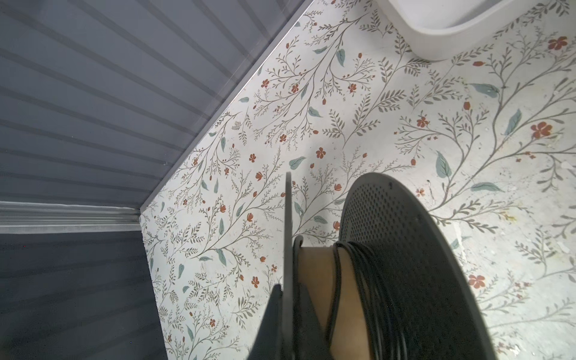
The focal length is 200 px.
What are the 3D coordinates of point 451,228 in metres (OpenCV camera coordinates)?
(0.190, 0.052, 0.234)

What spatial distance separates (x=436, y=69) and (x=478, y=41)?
4.4cm

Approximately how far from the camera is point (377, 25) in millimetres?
316

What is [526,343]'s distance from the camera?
194 mm

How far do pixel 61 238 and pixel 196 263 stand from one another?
1.098 feet

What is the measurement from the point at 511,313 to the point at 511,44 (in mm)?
276

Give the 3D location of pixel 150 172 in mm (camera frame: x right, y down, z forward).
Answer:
(-371, -19, 544)

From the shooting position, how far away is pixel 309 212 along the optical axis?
1.062 feet

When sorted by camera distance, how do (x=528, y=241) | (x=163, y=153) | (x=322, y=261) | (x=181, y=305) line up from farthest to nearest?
(x=163, y=153)
(x=181, y=305)
(x=528, y=241)
(x=322, y=261)

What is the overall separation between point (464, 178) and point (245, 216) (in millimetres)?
330

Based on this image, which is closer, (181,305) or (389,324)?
(389,324)

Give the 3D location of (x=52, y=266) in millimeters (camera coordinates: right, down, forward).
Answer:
(-501, 171, 429)

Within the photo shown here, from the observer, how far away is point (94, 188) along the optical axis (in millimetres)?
492

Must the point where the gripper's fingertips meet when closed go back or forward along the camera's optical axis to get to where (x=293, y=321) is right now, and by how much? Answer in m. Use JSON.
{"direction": "back", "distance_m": 0.022}

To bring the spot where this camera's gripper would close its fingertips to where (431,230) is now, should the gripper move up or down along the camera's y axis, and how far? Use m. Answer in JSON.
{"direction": "up", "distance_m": 0.031}

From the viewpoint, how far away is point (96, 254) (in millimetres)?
499

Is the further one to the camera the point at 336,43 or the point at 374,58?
the point at 336,43

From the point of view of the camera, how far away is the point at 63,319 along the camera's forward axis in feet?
1.296

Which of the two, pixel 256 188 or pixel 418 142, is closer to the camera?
pixel 418 142

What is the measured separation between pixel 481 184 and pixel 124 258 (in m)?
0.747

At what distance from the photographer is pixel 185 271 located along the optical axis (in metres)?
0.443

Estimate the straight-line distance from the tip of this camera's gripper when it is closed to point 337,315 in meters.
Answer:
0.037

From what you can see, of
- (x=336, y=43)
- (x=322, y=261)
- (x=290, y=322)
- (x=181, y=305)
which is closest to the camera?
(x=290, y=322)

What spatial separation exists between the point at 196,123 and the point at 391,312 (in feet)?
1.736

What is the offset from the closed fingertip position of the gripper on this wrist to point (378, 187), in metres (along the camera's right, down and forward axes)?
(0.062, -0.046, 0.045)

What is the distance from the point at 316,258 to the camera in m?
0.134

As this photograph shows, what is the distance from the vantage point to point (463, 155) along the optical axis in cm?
24.0
